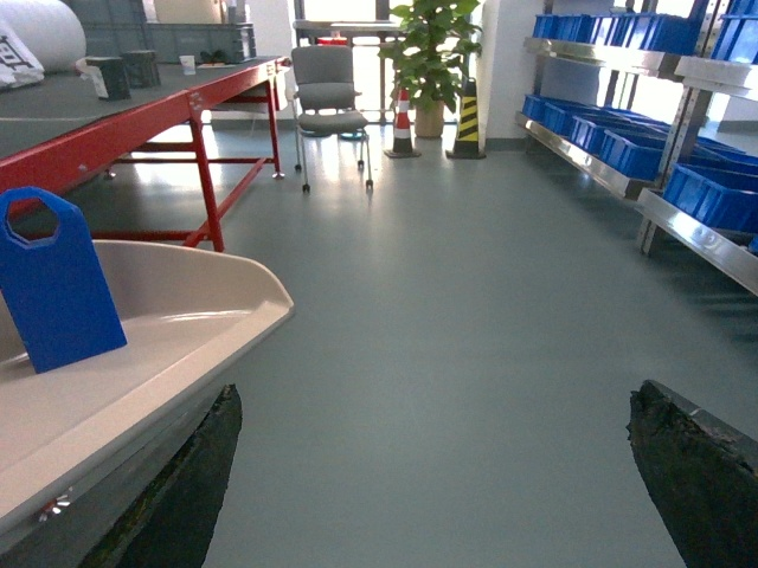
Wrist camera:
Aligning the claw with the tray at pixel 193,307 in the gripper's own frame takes 138 millimeters left and 90 millimeters down.
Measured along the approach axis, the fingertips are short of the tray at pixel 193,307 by 181 millimeters.
